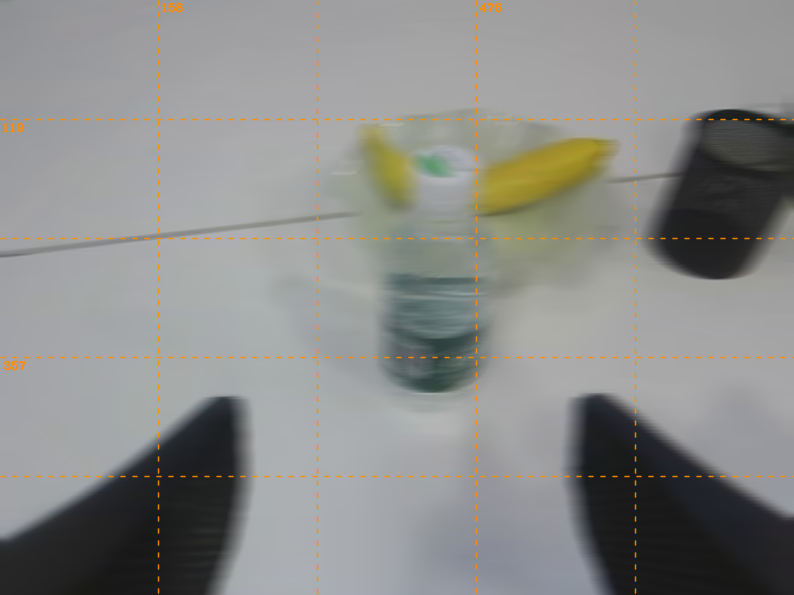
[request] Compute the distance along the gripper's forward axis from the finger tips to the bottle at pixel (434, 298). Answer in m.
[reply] 0.189m
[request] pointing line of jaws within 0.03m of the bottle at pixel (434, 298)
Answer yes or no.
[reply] no
